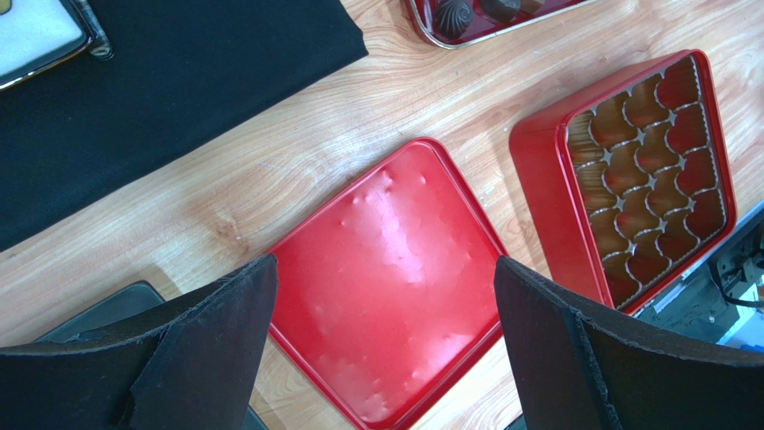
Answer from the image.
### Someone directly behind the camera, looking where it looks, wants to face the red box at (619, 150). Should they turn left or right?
Right.

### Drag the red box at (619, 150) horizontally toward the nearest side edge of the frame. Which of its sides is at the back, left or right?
Left.

